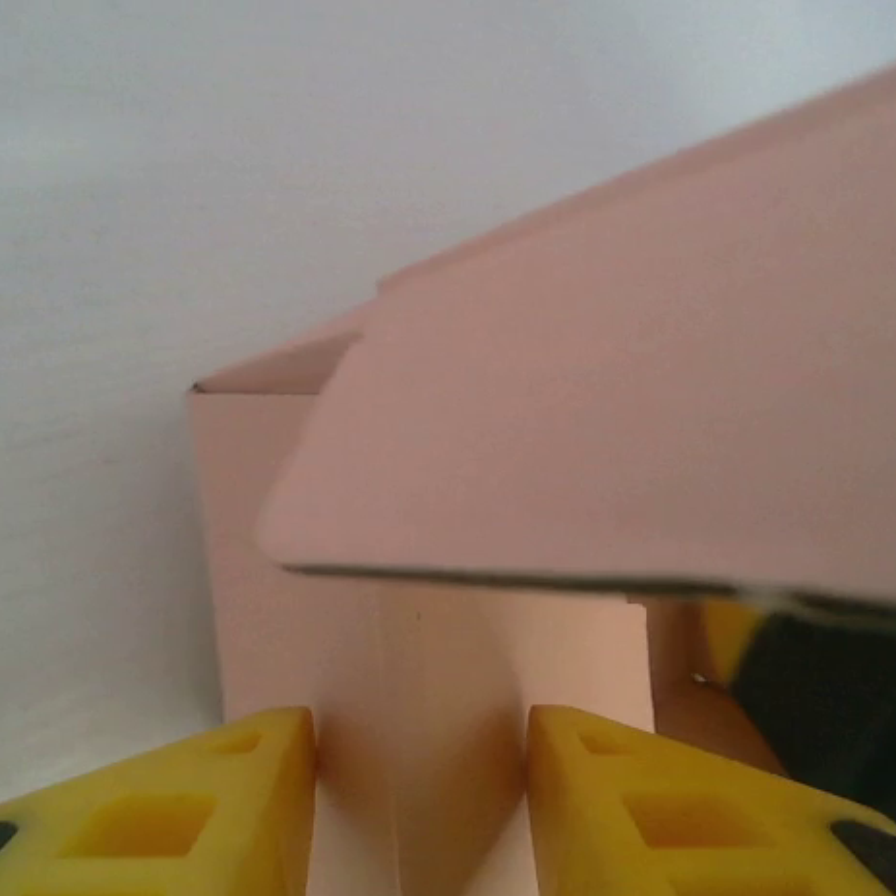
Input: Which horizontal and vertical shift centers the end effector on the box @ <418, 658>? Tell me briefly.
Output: Before approaching the box @ <418, 658>, the arm must first move 0.1 cm right and 1.4 cm up.
